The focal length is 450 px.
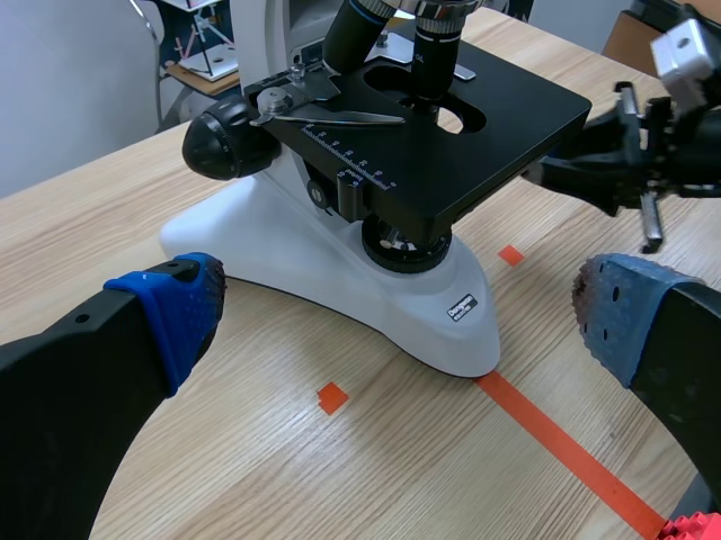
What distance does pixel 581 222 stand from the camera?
44.5 centimetres

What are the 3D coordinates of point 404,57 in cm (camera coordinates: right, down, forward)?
(2.4, -12.8, 25.6)

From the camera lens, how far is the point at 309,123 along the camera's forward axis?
0.719 ft

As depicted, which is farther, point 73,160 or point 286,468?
point 73,160

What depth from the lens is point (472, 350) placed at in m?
0.312

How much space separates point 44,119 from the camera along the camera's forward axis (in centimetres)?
111.1

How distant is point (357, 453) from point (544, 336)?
179 millimetres

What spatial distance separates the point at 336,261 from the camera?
0.329m

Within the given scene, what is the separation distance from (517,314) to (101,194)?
429 millimetres

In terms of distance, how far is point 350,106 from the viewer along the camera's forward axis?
0.227 m

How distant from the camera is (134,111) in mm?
1320

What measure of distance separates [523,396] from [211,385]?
0.234 m

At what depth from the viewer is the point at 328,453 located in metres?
0.303

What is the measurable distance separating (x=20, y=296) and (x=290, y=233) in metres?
0.244

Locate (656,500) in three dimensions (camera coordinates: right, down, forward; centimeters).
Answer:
(19.2, 14.6, 28.8)

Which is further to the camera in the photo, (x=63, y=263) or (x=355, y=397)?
(x=63, y=263)

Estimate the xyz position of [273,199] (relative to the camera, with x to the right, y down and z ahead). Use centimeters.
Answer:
(-7.5, -6.5, 36.5)

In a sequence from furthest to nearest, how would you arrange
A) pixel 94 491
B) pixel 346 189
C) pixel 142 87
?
1. pixel 142 87
2. pixel 346 189
3. pixel 94 491

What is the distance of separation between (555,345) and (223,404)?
0.263 m

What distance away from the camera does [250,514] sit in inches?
10.99

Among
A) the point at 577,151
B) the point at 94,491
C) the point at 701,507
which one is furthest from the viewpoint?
the point at 577,151

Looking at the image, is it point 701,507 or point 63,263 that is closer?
point 701,507

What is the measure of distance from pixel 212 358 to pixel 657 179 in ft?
1.149
